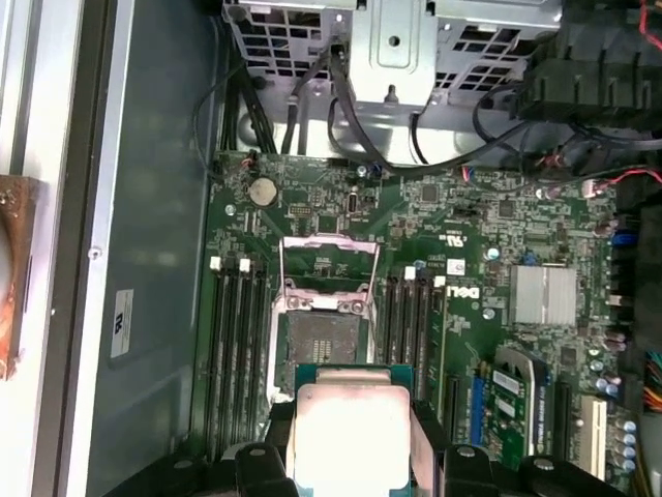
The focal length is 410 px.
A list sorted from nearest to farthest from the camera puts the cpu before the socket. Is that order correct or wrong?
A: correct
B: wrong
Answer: A: correct
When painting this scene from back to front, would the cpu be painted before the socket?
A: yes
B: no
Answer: B: no
